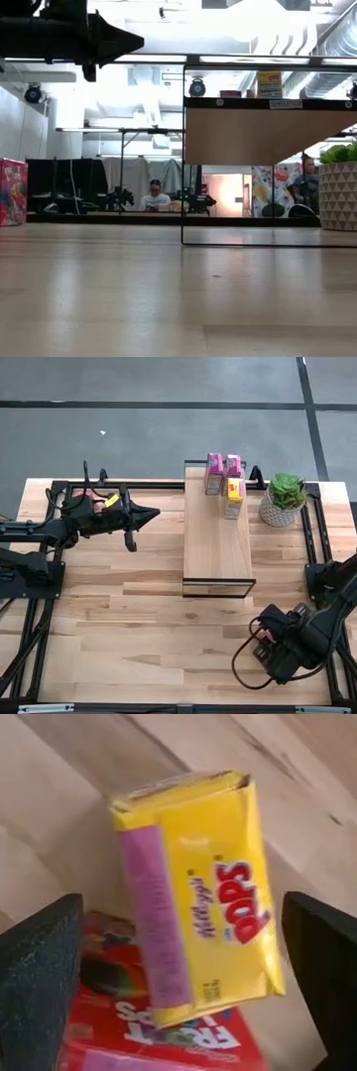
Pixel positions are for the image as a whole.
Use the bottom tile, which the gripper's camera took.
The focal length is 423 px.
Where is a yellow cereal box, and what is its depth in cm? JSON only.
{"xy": [199, 915], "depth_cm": 11.6}
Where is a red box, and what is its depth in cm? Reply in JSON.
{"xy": [154, 1039], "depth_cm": 13.8}
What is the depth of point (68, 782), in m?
0.231
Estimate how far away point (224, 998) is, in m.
0.120
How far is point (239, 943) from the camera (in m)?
0.117
